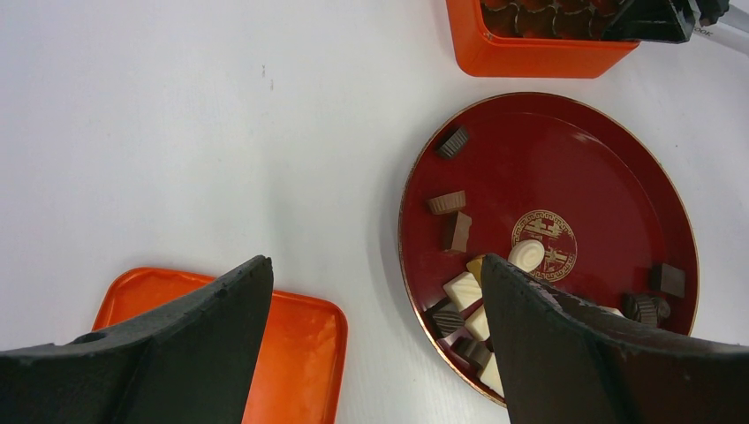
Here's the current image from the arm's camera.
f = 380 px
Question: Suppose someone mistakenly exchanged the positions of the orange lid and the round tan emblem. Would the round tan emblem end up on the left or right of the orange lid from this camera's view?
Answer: left

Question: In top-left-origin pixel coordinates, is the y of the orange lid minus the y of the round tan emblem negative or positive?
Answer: positive

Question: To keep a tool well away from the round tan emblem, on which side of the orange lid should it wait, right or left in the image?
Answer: left

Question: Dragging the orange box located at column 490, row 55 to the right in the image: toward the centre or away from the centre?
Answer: away from the centre

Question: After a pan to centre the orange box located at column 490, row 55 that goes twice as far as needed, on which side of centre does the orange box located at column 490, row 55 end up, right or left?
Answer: left

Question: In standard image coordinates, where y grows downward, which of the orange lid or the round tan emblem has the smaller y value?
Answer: the round tan emblem

